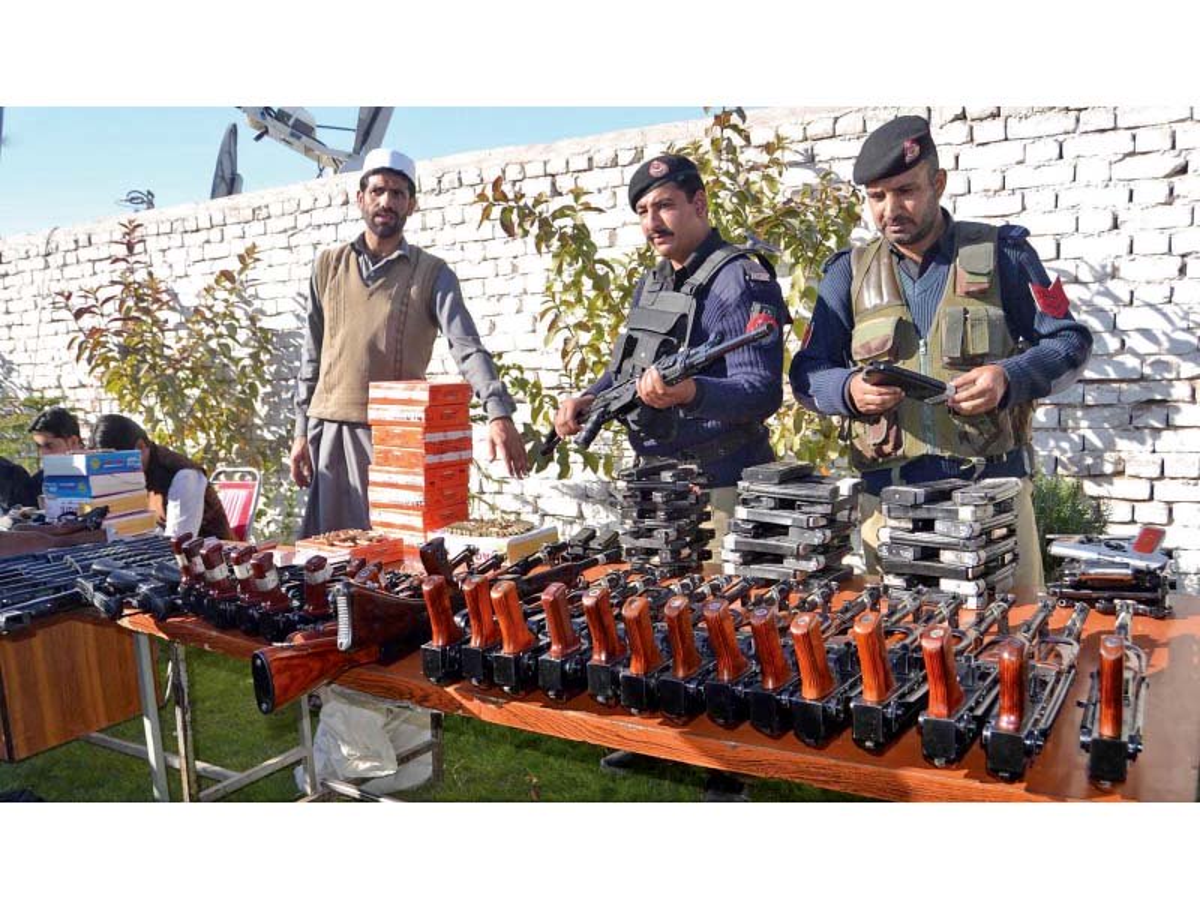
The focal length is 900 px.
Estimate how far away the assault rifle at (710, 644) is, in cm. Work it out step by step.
Endpoints: (742, 580), (732, 726)
Real size ≈ 27.9 cm
Size in pixels = √((742 − 732)² + (726 − 580)²) = 146 px
Distance from the camera = focal length × real size / size in pixels = 900 × 27.9 / 146 = 172.0 cm
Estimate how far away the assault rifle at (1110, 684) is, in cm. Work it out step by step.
Endpoints: (1122, 603), (1105, 787)
Real size ≈ 28.5 cm
Size in pixels = √((1122 − 1105)² + (787 − 603)²) = 185 px
Distance from the camera = focal length × real size / size in pixels = 900 × 28.5 / 185 = 138.6 cm
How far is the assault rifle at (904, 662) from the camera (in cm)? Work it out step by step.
Endpoints: (926, 594), (867, 751)
Real size ≈ 28.8 cm
Size in pixels = √((926 − 867)² + (751 − 594)²) = 168 px
Distance from the camera = focal length × real size / size in pixels = 900 × 28.8 / 168 = 154.3 cm
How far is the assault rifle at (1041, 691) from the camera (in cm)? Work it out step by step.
Endpoints: (1049, 600), (1013, 781)
Real size ≈ 29.0 cm
Size in pixels = √((1049 − 1013)² + (781 − 600)²) = 185 px
Distance from the camera = focal length × real size / size in pixels = 900 × 29.0 / 185 = 141.1 cm
